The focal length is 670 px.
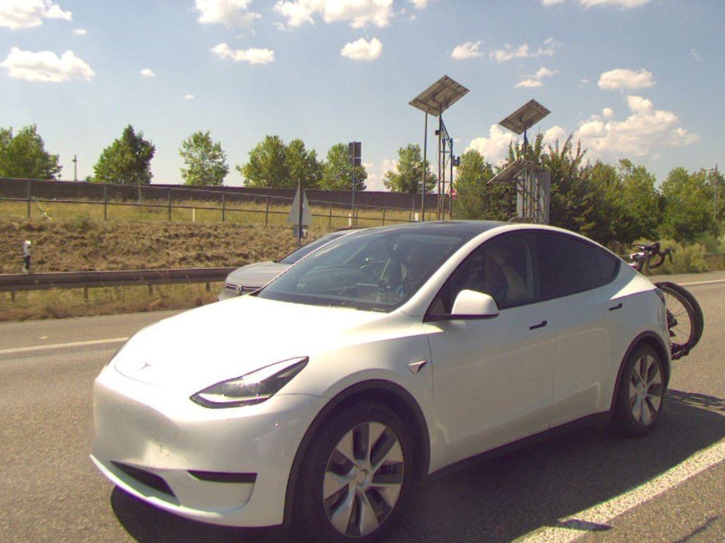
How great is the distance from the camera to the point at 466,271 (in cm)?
397

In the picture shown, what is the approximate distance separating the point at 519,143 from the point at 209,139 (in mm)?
51277

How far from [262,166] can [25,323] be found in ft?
151

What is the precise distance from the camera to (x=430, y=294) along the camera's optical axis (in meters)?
3.98

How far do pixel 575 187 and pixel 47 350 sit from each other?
26.5 meters

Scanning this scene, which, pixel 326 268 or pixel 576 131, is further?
pixel 576 131

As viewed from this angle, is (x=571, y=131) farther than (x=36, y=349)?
Yes

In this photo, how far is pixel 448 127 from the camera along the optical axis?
22678mm

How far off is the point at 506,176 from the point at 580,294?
69.9 feet

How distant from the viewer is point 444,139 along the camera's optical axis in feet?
74.9

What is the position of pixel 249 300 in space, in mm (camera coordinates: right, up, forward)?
(-776, -185, 4589)

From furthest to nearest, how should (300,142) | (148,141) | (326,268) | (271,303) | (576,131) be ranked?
(300,142)
(148,141)
(576,131)
(326,268)
(271,303)

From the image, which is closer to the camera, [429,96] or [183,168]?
[429,96]

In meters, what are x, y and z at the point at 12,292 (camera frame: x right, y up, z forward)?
(-7.31, -0.41, 13.86)

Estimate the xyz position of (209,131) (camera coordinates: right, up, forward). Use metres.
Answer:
(-17.78, 15.74, 76.36)

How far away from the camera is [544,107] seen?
2565 centimetres

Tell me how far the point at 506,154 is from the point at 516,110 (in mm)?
7689

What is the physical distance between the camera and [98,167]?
7043cm

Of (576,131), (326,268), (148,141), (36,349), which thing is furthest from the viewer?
(148,141)

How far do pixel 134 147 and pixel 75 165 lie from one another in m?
11.1

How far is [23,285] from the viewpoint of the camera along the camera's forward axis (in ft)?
39.4

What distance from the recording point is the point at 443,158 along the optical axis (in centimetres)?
2281

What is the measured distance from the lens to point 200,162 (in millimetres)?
75236
